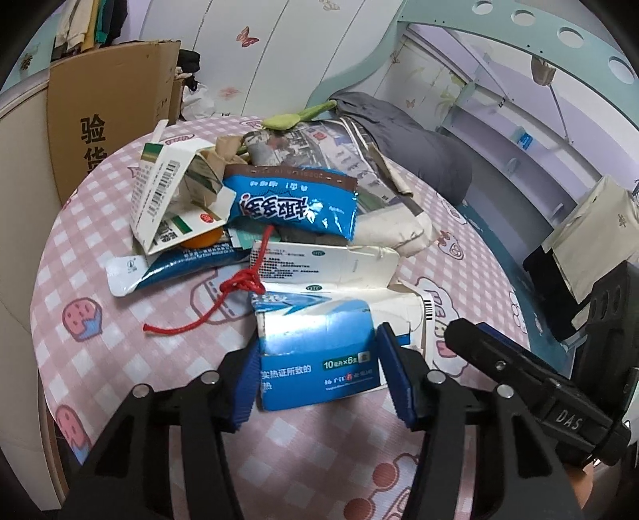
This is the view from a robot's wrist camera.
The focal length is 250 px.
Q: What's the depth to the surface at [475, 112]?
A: 137.9 cm.
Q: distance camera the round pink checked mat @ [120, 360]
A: 8.3 cm.
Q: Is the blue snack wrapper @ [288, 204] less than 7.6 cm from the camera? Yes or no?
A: No.
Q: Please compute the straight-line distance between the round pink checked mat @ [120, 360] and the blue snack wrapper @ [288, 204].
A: 12.7 cm.
